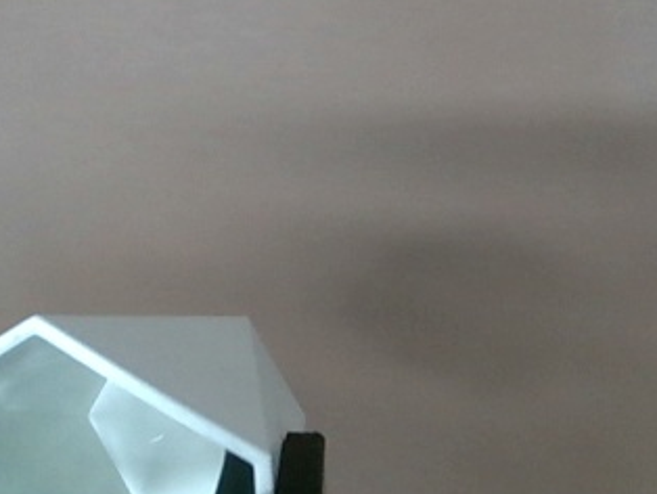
Prompt: Measure how much further back the spot at (95, 254) is relative to the cup located at (11, 482). A rough figure will do.
Response: About 380 mm.

Prompt: Measure how much further back the spot at (340, 151) is relative to the spot at (655, 114). A rough figure will do.
Response: About 85 mm.

Prompt: How distant is the spot at (174, 132) from the cup located at (11, 482)? A rough figure will do.
Response: roughly 349 mm

Prompt: How far does the spot at (340, 151) sit from the spot at (95, 254)? A rough figure will do.
Response: It's about 208 mm.

Prompt: How do the spot at (174, 132) and the spot at (515, 26) compare, which is closer to the camera?
Response: It looks like the spot at (515, 26) is nearer.

Prompt: How far does the spot at (440, 480) lie from the point of view of this shot? A rough figure will do.
Response: Looks like 457 mm.

Prompt: How far back from the lens is the spot at (614, 474)? A rough figure will do.
Response: Around 407 mm.

